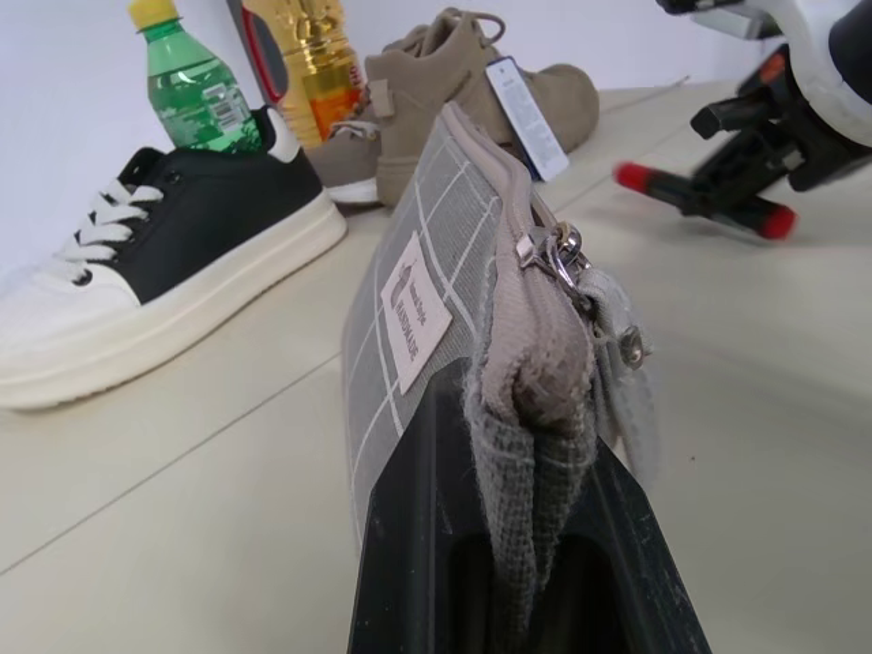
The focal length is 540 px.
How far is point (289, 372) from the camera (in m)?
0.285
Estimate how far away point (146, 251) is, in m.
0.324
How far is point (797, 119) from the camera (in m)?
0.229
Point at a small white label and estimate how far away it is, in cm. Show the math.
Pixel: (547, 156)
Endpoints: (494, 61), (556, 173)
Apparent size = √((556 − 494)² + (173 − 61)²) = 128 px
Real size ≈ 10.0 cm
Distance = focal length × real size / apparent size = 540 × 10.0 / 128 = 42.2 cm
